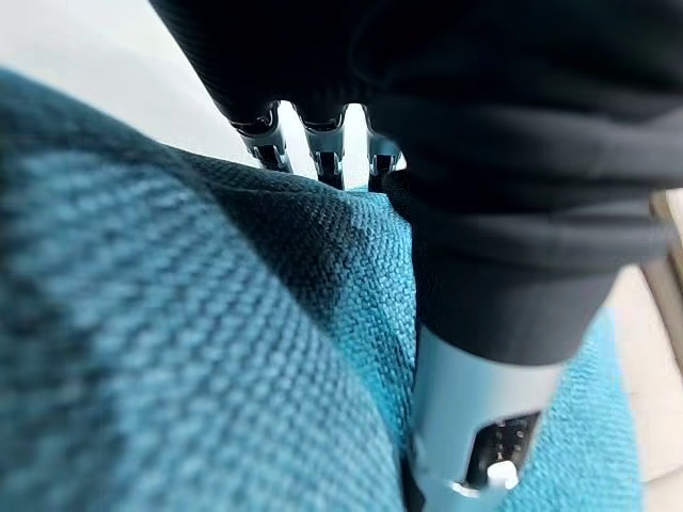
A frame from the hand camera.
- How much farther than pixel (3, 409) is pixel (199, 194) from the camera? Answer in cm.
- 3.5 centimeters
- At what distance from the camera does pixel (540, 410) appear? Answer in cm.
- 6.8 centimeters
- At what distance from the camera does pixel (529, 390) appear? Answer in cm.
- 6.5 centimeters
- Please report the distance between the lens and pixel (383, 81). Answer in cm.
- 6.1 centimeters
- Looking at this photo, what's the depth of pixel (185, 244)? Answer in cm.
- 6.2 centimeters
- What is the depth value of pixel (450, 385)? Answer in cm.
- 6.9 centimeters
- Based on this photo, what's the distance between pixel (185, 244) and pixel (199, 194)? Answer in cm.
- 1.5 centimeters
